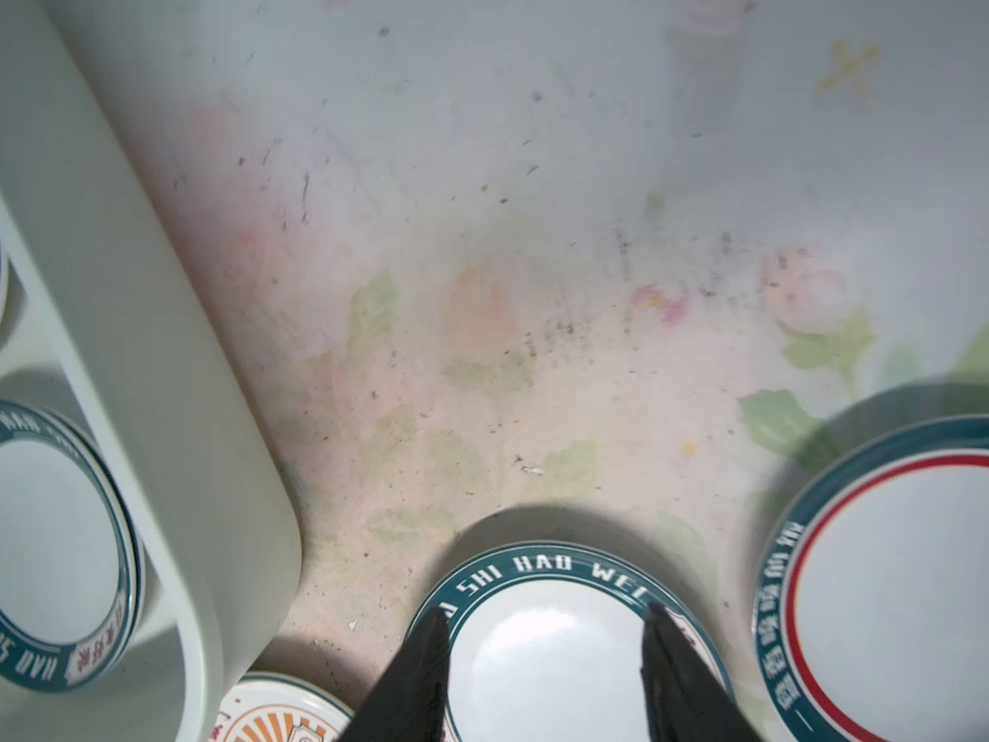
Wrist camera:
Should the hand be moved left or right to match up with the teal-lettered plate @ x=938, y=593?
Should be right.
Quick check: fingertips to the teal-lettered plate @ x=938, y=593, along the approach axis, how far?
About 0.066m along the axis.
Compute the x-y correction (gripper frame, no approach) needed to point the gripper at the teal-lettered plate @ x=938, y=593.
The gripper should go 0.183m right and 0.075m down.
